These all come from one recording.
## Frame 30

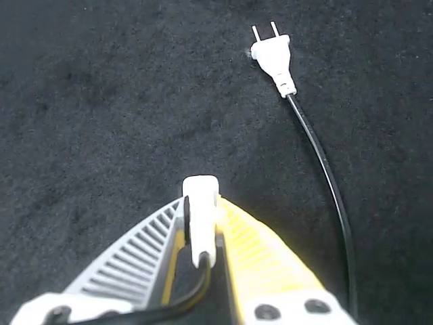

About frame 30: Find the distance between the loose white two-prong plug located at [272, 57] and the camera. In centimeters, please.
19.6
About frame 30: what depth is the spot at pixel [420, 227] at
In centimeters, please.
17.5
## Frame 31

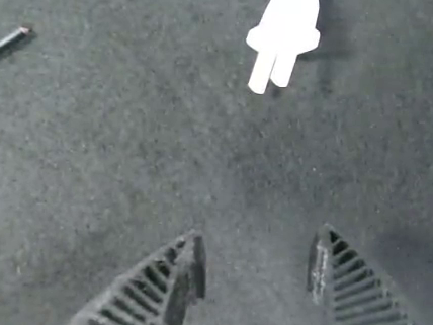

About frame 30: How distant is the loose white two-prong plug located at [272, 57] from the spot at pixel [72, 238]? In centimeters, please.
16.4
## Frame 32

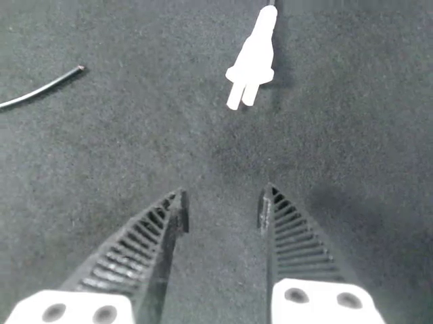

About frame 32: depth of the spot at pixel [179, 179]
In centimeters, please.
15.8
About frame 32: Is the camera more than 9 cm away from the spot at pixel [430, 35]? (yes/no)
Yes.
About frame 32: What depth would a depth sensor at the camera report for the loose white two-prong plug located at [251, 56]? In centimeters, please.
14.7
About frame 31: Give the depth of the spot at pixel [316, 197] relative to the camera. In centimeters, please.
14.6
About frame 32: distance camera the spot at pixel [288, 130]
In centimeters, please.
15.0
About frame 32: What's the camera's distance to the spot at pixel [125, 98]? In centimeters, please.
16.6
